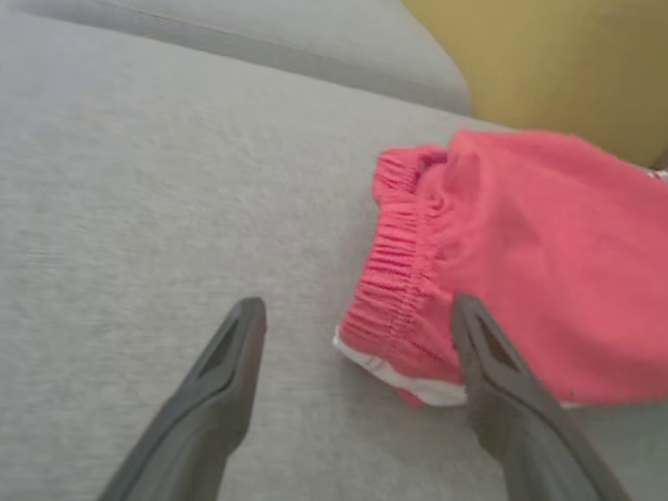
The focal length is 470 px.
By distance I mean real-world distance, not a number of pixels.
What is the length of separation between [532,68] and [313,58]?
1.008 feet

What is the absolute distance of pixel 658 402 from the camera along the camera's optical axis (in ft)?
0.70

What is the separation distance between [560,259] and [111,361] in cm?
16.2

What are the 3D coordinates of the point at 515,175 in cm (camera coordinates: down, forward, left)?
(-3.4, 21.2, -8.3)

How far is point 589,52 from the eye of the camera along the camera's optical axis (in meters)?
0.58

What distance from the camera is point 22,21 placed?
294 millimetres

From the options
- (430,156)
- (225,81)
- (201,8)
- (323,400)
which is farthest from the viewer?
(201,8)

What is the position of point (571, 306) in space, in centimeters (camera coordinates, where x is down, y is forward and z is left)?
(2.0, 16.1, -8.3)

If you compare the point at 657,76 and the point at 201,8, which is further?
the point at 657,76

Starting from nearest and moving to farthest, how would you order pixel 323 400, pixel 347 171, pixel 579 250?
pixel 323 400
pixel 579 250
pixel 347 171

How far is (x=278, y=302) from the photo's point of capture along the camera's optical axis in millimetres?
180

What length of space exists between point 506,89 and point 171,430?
0.70m

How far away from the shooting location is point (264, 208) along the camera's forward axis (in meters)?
0.22

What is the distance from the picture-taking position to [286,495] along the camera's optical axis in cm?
13.3

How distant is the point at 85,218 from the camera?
18.1 centimetres

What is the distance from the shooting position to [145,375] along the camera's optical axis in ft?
0.47

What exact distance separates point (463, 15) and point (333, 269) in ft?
2.33

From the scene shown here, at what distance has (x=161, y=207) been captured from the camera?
197mm

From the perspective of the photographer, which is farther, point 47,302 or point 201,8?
point 201,8

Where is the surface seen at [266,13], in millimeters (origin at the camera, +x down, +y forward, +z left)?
(-263, 534, 74)

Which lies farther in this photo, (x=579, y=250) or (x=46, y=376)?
(x=579, y=250)

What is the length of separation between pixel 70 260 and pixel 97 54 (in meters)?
0.18
